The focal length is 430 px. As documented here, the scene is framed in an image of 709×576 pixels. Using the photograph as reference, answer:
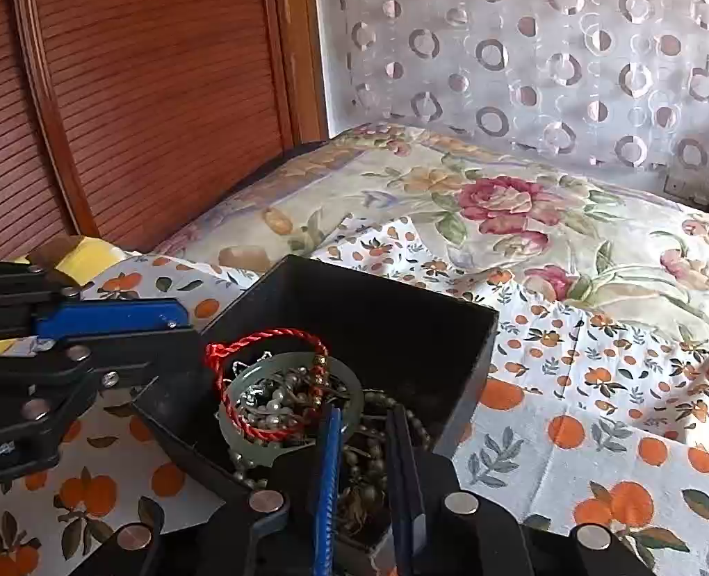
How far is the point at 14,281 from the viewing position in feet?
0.413

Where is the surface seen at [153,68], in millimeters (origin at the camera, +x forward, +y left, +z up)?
(803, 453, 503)

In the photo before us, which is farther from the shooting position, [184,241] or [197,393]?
[184,241]

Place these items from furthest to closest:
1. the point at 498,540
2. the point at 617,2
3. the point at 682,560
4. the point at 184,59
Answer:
the point at 617,2
the point at 184,59
the point at 682,560
the point at 498,540

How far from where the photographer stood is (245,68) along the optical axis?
3.402 ft

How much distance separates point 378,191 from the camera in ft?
3.374

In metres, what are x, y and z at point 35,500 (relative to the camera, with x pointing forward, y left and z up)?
(0.180, 0.193, -0.123)

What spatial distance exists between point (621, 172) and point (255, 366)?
1933 millimetres

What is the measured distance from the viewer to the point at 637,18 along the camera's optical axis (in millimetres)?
1174

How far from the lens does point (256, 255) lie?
781mm

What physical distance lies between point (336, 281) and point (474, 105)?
6.155ft

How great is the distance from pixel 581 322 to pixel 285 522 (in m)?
0.674

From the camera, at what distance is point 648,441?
180 millimetres

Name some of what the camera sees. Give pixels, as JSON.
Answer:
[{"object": "red cord", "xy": [260, 342]}]

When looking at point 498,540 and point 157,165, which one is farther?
point 157,165

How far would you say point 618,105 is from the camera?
1442 mm

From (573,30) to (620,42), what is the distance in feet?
0.674

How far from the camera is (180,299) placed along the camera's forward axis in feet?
1.058
